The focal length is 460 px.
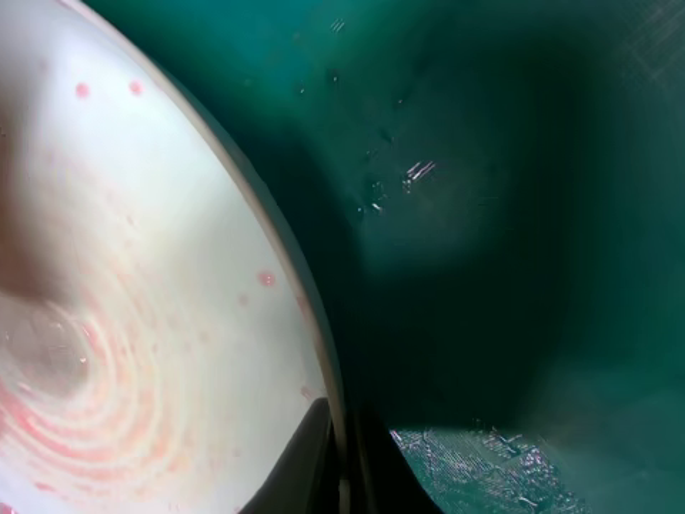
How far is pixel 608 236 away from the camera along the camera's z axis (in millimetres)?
78

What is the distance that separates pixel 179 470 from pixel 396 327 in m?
0.07

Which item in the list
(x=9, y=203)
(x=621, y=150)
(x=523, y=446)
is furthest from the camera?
(x=9, y=203)

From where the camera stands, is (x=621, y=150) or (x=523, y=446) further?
(x=523, y=446)

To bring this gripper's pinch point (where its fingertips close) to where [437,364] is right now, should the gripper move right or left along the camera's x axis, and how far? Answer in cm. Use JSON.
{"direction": "right", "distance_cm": 2.0}

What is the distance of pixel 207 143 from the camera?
0.309 ft

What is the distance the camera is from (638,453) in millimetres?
87

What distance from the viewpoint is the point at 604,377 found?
0.09 metres

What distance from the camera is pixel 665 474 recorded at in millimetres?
87

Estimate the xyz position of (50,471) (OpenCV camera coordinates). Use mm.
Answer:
(-89, 65, 140)

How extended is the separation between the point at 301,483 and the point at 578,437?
6.0cm

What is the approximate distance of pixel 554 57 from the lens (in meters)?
0.07

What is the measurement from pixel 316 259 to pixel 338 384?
0.086 ft

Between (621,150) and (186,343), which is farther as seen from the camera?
(186,343)

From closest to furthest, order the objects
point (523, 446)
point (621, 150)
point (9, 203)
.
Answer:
point (621, 150), point (523, 446), point (9, 203)

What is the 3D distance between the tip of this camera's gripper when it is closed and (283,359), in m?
0.02

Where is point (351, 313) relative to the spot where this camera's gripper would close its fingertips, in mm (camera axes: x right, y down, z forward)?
(2, -23, 3)

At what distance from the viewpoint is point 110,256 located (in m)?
0.11

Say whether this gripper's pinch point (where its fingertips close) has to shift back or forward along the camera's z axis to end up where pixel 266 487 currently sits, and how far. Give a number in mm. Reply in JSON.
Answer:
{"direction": "back", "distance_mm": 34}

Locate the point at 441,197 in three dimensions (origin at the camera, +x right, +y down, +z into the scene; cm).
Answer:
(1.8, -1.1, 8.6)

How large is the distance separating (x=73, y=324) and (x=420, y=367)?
91 millimetres

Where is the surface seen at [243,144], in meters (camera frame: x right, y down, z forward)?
(-0.020, -0.023, 0.094)

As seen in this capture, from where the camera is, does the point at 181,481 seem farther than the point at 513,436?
Yes

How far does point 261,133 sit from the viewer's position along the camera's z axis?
0.304 ft

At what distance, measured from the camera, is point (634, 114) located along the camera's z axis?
72 millimetres

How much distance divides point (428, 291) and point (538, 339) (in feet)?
0.07

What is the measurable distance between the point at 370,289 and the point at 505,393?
34 mm
